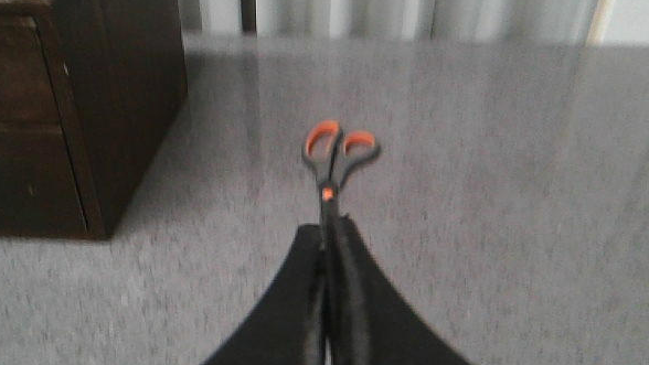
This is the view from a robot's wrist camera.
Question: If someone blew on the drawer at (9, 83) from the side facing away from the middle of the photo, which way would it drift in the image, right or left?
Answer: right

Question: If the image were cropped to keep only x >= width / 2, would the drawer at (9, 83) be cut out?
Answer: yes

